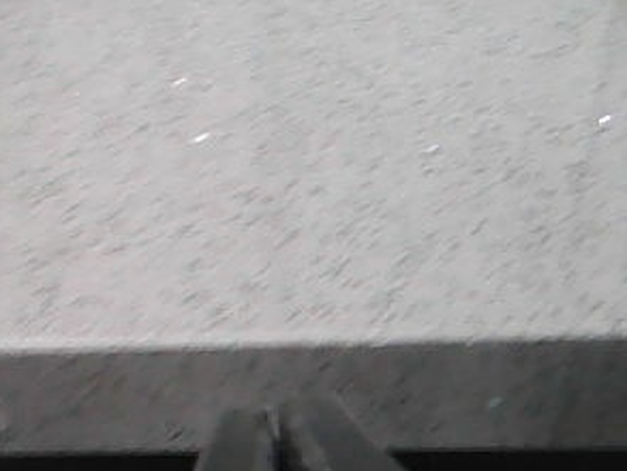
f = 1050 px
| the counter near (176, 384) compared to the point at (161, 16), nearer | The counter near (176, 384) |
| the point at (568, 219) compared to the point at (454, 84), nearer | The point at (568, 219) |
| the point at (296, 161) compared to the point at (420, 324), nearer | The point at (420, 324) |
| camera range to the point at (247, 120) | 36.2 cm |
